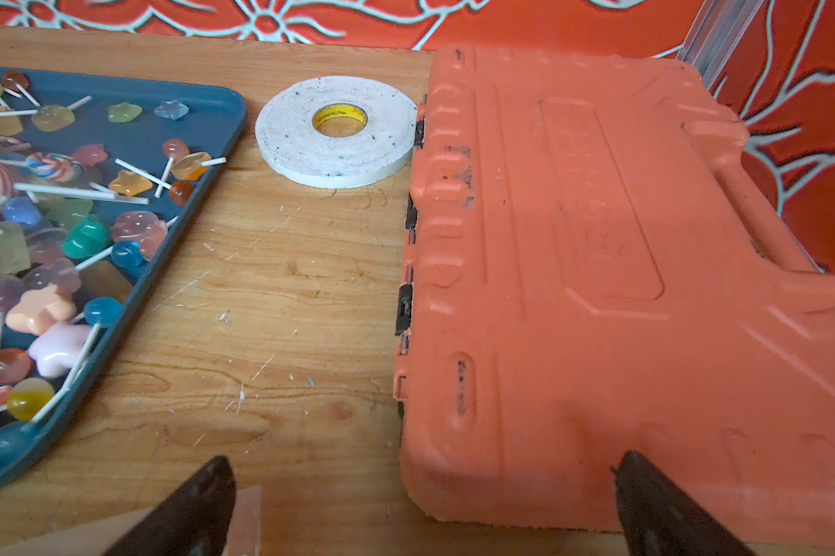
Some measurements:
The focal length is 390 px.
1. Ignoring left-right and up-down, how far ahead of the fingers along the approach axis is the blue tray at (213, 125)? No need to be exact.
24 centimetres.
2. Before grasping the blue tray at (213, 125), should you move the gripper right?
No.
